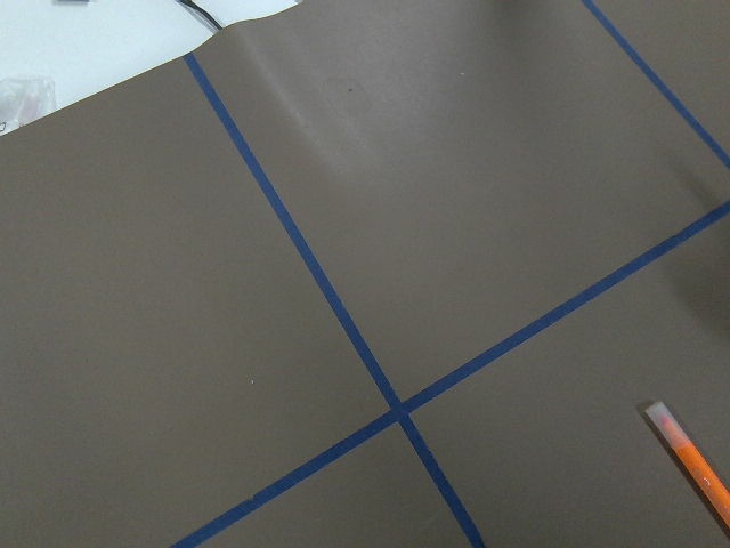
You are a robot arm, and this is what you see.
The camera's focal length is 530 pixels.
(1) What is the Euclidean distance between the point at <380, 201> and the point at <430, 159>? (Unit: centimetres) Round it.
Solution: Approx. 7 cm
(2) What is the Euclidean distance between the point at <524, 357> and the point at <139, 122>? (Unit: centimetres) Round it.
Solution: Approx. 41 cm
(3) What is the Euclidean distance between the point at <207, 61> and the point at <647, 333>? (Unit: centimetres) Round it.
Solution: Approx. 49 cm
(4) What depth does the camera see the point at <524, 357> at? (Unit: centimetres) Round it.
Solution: Approx. 45 cm
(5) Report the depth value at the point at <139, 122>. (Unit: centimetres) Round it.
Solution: Approx. 50 cm
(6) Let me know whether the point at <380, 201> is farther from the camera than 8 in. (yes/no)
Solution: Yes
